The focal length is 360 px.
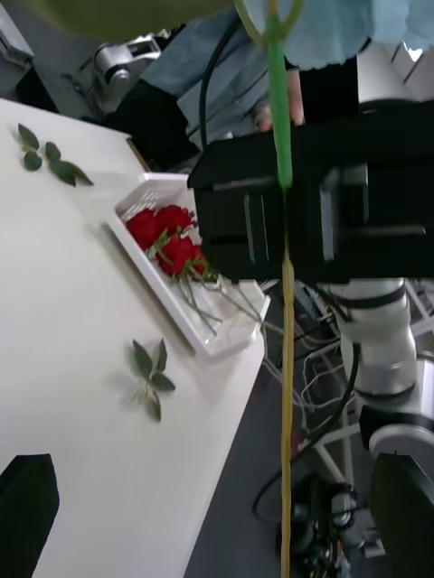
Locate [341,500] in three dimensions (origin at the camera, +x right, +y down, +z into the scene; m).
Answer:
(0.773, 1.300, 2.149)

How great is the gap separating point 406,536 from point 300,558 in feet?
7.475

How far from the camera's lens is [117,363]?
1.681 ft

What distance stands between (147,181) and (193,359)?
13.57 inches

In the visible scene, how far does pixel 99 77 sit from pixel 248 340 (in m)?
1.833

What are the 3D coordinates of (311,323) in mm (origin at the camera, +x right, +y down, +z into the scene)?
(1215, 437, 4472)

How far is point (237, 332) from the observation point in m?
0.722

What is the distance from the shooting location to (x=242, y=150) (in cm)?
15.3

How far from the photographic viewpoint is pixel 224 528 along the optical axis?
1.667 metres

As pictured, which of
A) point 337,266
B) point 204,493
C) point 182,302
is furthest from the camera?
point 182,302

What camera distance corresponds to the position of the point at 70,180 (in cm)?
64.0

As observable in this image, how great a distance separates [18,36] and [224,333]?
246.7cm

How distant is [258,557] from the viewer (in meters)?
1.747

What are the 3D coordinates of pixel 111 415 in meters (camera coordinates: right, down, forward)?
(-0.133, 0.164, 0.456)

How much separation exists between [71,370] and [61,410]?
54 millimetres

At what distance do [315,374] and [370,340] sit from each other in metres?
3.609

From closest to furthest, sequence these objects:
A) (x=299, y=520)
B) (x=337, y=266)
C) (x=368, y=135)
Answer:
(x=368, y=135), (x=337, y=266), (x=299, y=520)

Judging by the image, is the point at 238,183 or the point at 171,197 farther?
the point at 171,197

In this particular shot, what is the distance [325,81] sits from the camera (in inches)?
6.67

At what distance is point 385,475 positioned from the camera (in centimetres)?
9.5

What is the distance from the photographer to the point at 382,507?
95 mm

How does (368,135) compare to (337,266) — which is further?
(337,266)

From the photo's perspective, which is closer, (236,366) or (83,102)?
(236,366)
